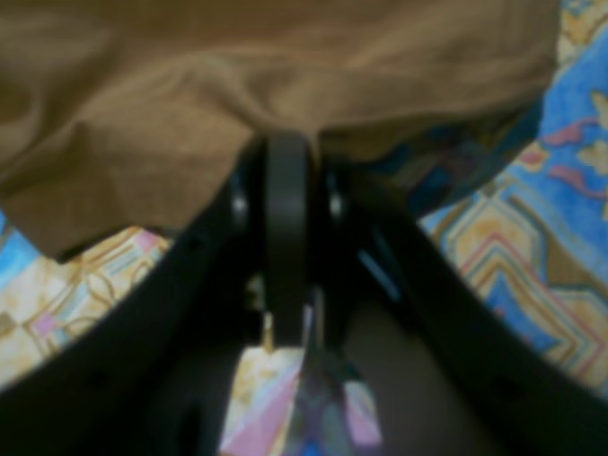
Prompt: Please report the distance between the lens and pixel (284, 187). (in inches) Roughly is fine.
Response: Roughly 4 in from the viewpoint.

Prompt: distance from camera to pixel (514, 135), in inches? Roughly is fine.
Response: I'd estimate 7 in.

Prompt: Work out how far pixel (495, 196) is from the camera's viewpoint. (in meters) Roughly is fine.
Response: It's 0.17 m away.

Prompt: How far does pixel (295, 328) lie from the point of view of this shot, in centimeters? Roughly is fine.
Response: Estimated at 10 cm.

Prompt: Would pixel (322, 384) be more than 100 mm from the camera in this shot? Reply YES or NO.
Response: YES

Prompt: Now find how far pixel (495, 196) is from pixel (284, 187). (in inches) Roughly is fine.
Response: Looks like 4 in.

